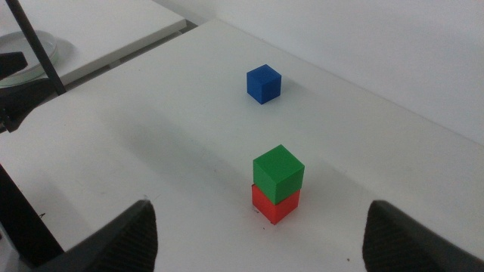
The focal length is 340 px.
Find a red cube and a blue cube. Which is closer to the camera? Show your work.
Red cube: pixel (274, 212), depth ≈ 47.9 cm
Blue cube: pixel (262, 83), depth ≈ 65.6 cm
Comparison: 47.9 < 65.6
Closer: red cube
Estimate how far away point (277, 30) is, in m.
0.809
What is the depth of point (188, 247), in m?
0.481
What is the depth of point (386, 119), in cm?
66.6
